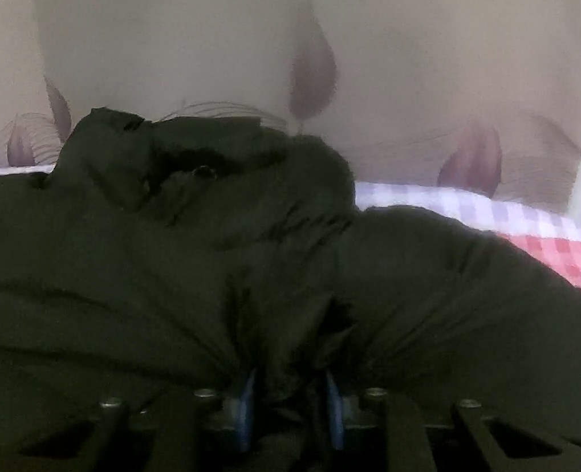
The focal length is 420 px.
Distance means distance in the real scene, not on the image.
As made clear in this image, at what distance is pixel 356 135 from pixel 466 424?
27.5 cm

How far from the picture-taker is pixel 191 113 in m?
0.36

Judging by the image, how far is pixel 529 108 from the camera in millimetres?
280

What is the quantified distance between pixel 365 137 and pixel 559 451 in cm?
28.6

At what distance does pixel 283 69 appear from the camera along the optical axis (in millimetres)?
324

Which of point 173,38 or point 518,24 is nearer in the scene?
point 518,24

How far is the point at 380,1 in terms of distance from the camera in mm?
261

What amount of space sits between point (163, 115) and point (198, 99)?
1.51 inches

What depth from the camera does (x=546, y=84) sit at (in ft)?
0.88

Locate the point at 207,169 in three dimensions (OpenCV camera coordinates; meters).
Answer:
(-0.056, -0.046, 0.281)

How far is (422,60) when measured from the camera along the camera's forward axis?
0.914 ft

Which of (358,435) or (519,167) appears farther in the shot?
(519,167)

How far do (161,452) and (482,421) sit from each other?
6.4 cm

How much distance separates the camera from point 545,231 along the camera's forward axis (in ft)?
0.96

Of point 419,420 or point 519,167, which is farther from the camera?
point 519,167

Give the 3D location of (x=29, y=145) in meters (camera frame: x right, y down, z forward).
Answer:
(-0.321, -0.119, 0.447)

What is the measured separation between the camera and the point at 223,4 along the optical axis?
0.30m
